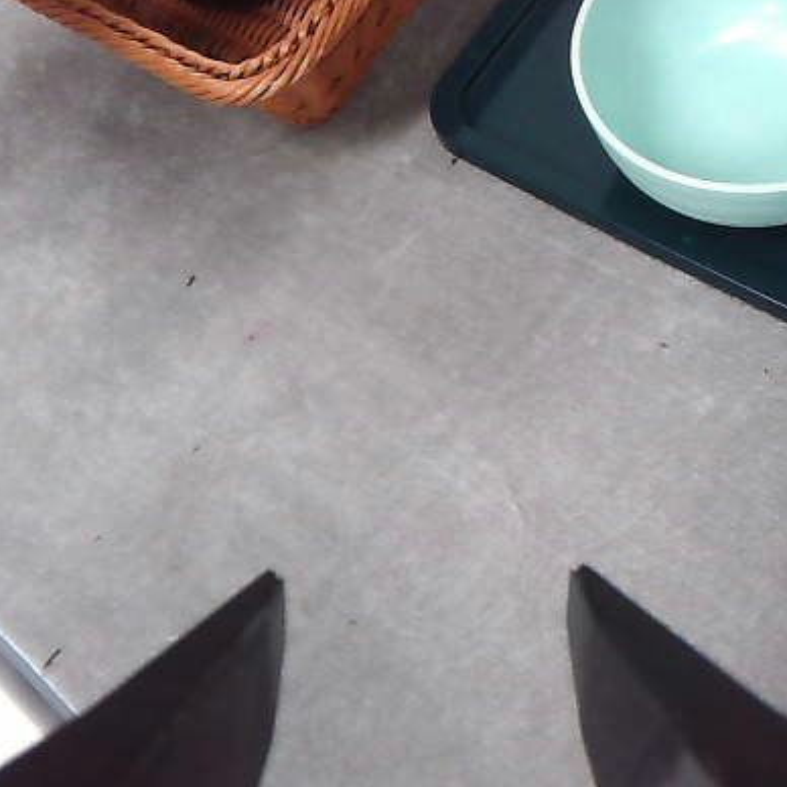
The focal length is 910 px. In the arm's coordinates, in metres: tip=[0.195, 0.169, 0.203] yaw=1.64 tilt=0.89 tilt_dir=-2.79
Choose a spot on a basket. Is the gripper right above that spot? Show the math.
Basket: at (289, 37)
Where the gripper would land: (616, 739)
Error right in the image ≈ -0.088 m
Error up in the image ≈ 0.239 m
Image right, in the arm's axes = (cos(yaw), sin(yaw)) = (cos(1.64), sin(1.64)) = (-0.069, 0.998)
Image up, in the arm's axes = (-sin(yaw), cos(yaw)) = (-0.998, -0.069)
Move = error right × image right + error up × image up = -0.088 × (-0.069, 0.998) + 0.239 × (-0.998, -0.069) = (-0.232, -0.104) m
New position = tip + move = (0.195, 0.169) + (-0.232, -0.104) = (-0.037, 0.065) m
Distance to move = √((-0.232)² + (-0.104)²) = 0.254 m
Lined up (within 0.02 m)? 0.254 ≥ 0.02, so no
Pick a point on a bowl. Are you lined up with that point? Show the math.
Bowl: at (777, 49)
Where the gripper would land: (616, 739)
Error right in the image ≈ 0.084 m
Error up in the image ≈ 0.237 m
Image right, in the arm's axes = (cos(yaw), sin(yaw)) = (cos(1.64), sin(1.64)) = (-0.069, 0.998)
Image up, in the arm's axes = (-sin(yaw), cos(yaw)) = (-0.998, -0.069)
Move = error right × image right + error up × image up = 0.084 × (-0.069, 0.998) + 0.237 × (-0.998, -0.069) = (-0.242, 0.067) m
New position = tip + move = (0.195, 0.169) + (-0.242, 0.067) = (-0.047, 0.236) m
Distance to move = √((-0.242)² + 0.067²) = 0.251 m
Lined up (within 0.02 m)? 0.251 ≥ 0.02, so no
